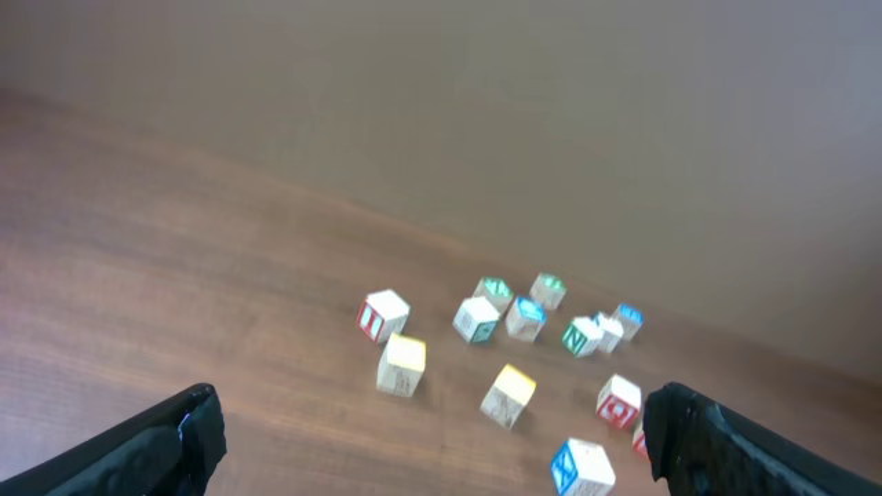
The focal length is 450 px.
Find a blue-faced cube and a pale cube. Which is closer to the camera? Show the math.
Blue-faced cube: at (583, 474), depth ~ 31.3 cm
Pale cube: at (403, 360), depth ~ 34.5 cm
Compare the depths: 31.3 < 34.5
Closer to the camera: blue-faced cube
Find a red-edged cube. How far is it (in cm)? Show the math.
Pixel: (620, 398)
Opposite edges: (609, 422), (631, 384)
Span in pixels = sqrt((631 - 609)**2 + (422 - 384)**2) = 44 px
True span ~ 4.2 cm
Distance = focal length * true span / span in pixels = 450 * 4.2 / 44 = 43.0 cm
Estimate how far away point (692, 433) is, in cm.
8.2
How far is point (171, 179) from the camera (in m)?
0.50
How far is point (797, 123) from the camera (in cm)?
58.6
